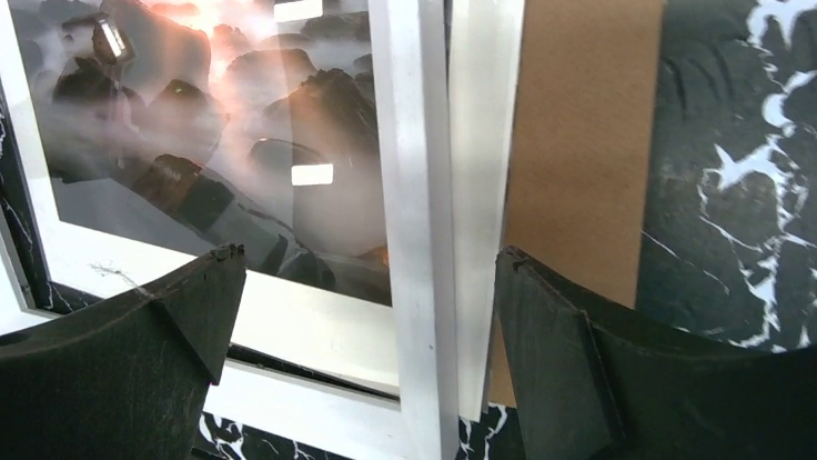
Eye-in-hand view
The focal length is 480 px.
The brown backing board near (578, 165) sits 83 millimetres from the gripper's fingertips.
